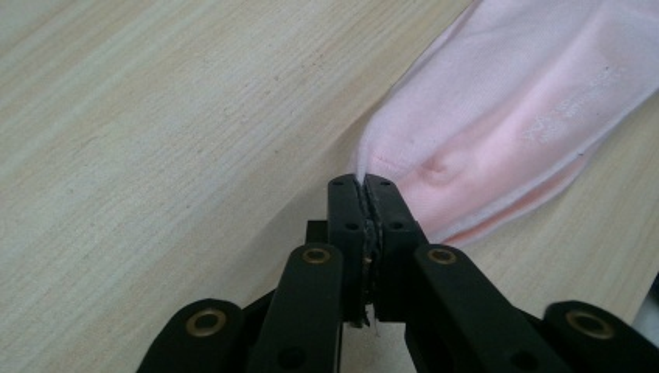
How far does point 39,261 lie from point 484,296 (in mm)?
121

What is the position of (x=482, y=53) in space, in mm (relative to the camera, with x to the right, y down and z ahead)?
(57, -49, 124)

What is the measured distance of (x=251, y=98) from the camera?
0.123 m

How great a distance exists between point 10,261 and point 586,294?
190 millimetres

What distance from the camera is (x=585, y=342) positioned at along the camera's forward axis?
0.051m

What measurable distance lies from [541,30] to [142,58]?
154mm

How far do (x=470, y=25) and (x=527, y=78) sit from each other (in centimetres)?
3.9

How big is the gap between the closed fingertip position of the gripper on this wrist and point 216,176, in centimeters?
4.9

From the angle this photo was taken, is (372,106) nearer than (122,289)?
No

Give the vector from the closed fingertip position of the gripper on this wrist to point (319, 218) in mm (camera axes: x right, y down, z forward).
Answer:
(-13, 3, 1)

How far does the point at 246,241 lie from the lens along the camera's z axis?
11.0cm

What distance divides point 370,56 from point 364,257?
0.089m

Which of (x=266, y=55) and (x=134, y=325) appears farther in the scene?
(x=266, y=55)

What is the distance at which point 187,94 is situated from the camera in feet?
0.395

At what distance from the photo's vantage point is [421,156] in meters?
0.103

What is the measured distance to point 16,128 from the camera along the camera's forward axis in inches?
4.31

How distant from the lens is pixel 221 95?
0.122 meters

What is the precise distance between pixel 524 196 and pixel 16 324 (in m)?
0.169

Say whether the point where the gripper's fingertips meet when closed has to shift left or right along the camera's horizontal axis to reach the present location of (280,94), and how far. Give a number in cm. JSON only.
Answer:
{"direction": "left", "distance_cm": 2.8}

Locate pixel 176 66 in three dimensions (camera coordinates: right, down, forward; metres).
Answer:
(-0.056, -0.044, 0.123)

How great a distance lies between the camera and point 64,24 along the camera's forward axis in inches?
4.77

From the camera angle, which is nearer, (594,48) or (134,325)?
(134,325)

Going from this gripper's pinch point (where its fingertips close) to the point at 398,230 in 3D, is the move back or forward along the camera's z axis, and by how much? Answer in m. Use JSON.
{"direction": "back", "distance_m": 0.039}

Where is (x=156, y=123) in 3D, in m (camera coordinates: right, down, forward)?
(-0.060, -0.022, 0.116)

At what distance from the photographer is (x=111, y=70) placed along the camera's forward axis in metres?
0.119
